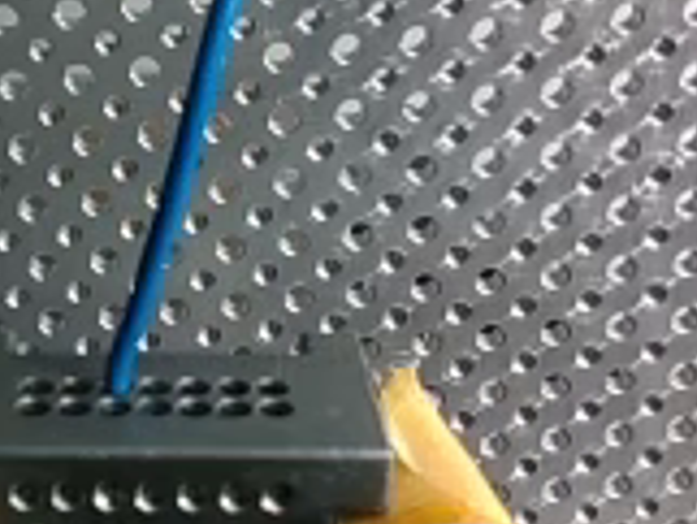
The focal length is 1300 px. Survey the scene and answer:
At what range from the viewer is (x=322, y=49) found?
15.21 inches

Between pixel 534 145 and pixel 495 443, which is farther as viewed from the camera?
pixel 495 443

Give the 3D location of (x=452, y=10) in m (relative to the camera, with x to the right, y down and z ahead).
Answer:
(0.030, -0.073, 0.386)

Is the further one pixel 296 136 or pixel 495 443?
pixel 495 443

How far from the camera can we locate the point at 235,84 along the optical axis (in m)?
0.39

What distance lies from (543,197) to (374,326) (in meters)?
0.07

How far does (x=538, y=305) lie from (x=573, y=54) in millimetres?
82

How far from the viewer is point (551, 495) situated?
1.514 feet

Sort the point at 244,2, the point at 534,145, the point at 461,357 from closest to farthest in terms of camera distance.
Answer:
1. the point at 244,2
2. the point at 534,145
3. the point at 461,357

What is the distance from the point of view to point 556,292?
429 millimetres

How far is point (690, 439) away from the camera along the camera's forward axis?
1.501 ft

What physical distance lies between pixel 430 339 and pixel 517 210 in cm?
5.1

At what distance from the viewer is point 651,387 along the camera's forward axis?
0.45m

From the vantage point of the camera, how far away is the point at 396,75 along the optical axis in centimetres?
39.3

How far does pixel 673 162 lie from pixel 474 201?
0.06 meters

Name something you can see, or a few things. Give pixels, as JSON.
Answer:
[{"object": "blue cable", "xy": [218, 67]}, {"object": "dark connector", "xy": [153, 426]}]

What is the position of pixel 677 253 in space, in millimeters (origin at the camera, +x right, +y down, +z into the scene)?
(100, -3, 428)

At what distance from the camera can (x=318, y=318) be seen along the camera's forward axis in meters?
0.42
